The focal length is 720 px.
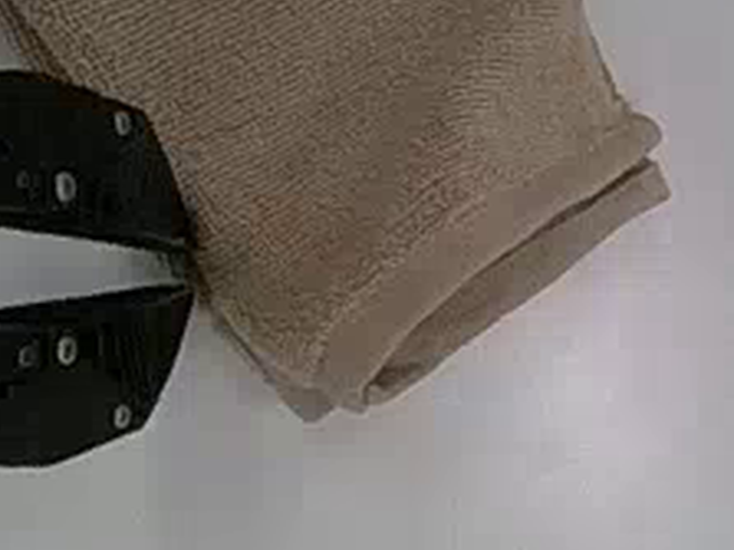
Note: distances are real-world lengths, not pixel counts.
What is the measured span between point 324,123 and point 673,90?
156 mm

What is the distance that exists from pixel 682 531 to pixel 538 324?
116 millimetres

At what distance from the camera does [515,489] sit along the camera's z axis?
0.860 feet

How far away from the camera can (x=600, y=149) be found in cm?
23.8

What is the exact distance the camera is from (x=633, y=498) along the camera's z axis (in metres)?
0.280

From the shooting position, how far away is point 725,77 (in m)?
0.289

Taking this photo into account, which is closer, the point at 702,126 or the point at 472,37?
the point at 472,37

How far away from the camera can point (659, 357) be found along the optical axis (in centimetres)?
28.2

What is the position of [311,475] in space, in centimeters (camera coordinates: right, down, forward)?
(-1.8, 6.6, 23.7)

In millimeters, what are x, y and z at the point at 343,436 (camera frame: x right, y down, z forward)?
(-7, 54, 240)

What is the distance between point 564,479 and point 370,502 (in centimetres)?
7.8

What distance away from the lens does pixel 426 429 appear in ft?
0.819

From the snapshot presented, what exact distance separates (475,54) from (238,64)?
7.2 centimetres

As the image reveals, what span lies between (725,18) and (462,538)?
0.780 feet

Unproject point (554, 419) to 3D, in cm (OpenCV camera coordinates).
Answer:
(7.1, 5.5, 26.7)

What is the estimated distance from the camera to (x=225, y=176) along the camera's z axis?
0.208 metres

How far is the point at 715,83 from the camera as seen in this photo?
28.8cm

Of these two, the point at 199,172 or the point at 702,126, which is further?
the point at 702,126

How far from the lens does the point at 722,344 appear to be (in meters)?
0.292

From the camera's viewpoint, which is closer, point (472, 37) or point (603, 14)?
point (472, 37)

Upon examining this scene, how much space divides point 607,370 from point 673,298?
43 millimetres
